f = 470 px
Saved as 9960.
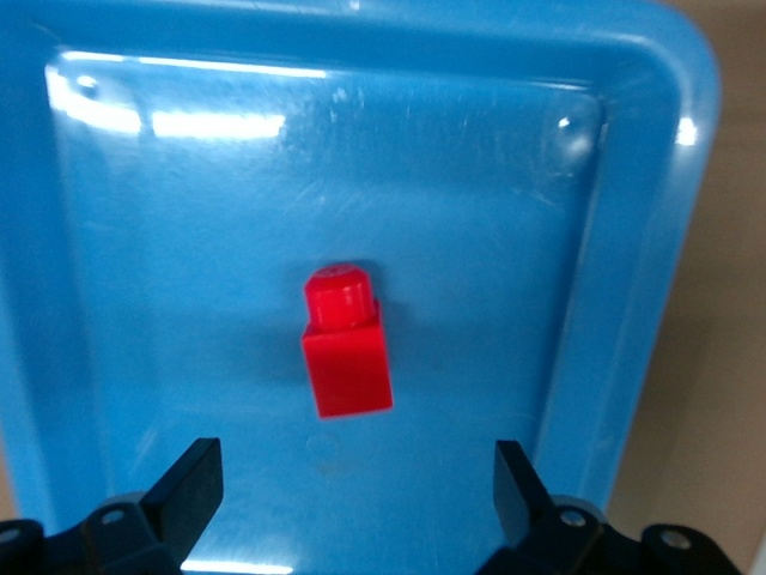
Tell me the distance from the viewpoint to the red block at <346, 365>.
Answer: approximately 18.7 cm
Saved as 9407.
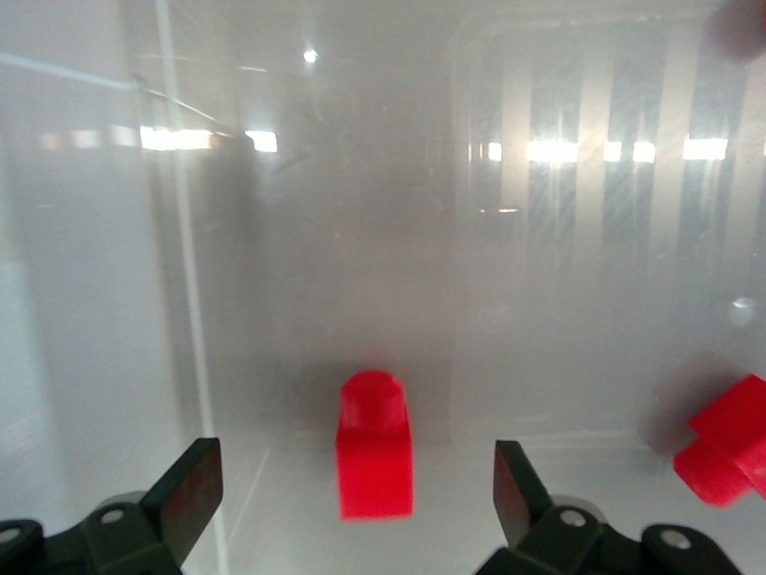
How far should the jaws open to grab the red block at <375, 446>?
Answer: approximately 3.1 cm
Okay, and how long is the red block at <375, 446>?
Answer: approximately 6.2 cm
